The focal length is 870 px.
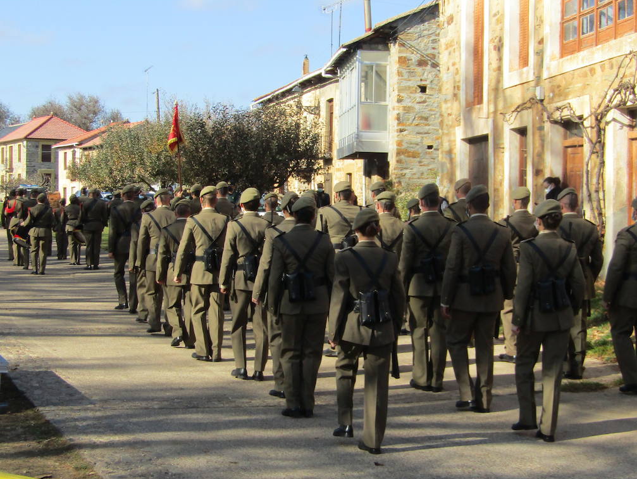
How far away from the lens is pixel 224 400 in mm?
7766

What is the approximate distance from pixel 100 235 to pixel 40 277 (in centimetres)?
205

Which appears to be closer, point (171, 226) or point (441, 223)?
point (441, 223)

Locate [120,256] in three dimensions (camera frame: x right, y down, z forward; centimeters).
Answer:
(-306, 26, 1351)

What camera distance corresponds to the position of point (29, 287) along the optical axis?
54.5 feet

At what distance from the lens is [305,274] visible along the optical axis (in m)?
7.24

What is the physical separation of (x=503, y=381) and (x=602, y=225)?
634cm

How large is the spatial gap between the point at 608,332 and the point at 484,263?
450 cm

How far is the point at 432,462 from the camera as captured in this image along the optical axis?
6.04 meters

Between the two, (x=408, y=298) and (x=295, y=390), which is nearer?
(x=295, y=390)

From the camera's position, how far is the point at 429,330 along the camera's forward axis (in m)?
8.51

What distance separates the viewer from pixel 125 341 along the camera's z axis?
10.9 m

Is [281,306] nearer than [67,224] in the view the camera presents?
Yes

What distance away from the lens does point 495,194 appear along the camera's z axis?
1848 centimetres

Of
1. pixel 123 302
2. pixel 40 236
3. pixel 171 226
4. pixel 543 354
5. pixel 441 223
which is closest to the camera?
pixel 543 354

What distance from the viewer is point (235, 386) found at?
8.42m

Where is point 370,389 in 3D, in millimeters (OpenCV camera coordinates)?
(367, 1058, 6199)

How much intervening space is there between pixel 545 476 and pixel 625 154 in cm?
941

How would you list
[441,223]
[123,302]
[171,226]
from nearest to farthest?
1. [441,223]
2. [171,226]
3. [123,302]

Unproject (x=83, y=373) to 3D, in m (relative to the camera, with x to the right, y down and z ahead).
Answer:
(-2.35, 1.34, 8.78)

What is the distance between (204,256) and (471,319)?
10.7 feet

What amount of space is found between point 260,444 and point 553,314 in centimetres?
243

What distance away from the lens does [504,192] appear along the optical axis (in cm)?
1809
